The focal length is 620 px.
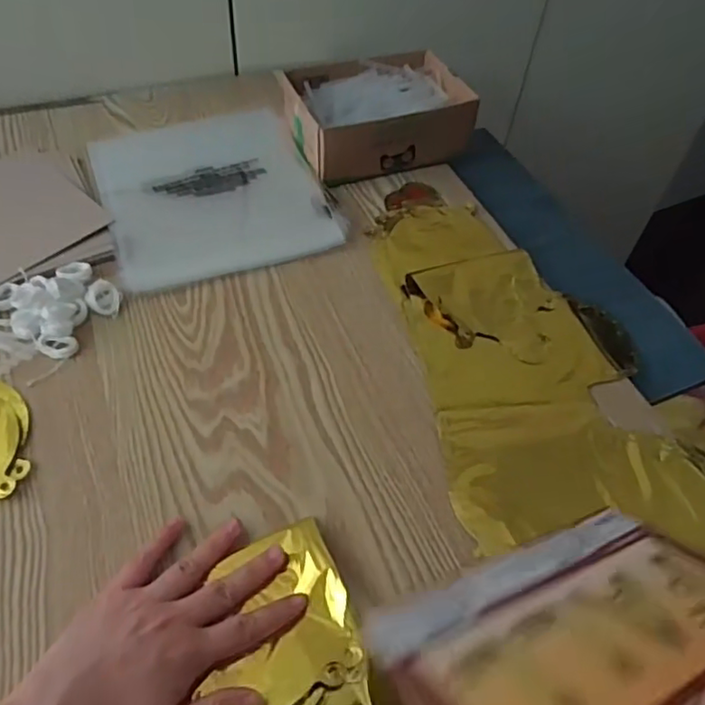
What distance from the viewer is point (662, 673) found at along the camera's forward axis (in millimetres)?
275

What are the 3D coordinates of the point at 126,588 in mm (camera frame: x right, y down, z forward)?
(-136, 141, 377)

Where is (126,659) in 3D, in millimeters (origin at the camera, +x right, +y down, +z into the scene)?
(-121, 163, 340)

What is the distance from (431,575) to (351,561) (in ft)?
0.17

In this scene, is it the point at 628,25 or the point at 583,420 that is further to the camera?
the point at 628,25

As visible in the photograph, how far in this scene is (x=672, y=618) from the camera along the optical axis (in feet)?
1.01

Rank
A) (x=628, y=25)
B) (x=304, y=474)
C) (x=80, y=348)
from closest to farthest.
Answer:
1. (x=304, y=474)
2. (x=80, y=348)
3. (x=628, y=25)

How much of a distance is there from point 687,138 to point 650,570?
1233 mm

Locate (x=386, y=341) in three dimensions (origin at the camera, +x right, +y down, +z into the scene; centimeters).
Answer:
(2.9, -1.0, 52.8)

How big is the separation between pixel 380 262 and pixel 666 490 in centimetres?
30.2

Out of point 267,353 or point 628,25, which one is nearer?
point 267,353

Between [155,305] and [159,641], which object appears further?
[155,305]

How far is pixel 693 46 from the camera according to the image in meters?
1.22

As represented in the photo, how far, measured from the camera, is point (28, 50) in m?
0.79

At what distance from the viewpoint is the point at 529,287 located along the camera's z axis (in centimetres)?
56.8

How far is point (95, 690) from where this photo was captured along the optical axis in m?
0.33

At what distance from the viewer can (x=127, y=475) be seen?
444 millimetres

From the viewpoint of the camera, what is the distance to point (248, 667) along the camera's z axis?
374mm

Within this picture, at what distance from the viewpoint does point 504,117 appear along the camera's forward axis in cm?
104.0

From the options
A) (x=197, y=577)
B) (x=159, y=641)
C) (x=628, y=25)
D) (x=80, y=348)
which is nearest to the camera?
(x=159, y=641)

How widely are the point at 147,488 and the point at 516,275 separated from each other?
36.4cm

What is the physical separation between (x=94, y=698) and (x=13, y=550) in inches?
5.24

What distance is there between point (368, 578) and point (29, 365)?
313mm
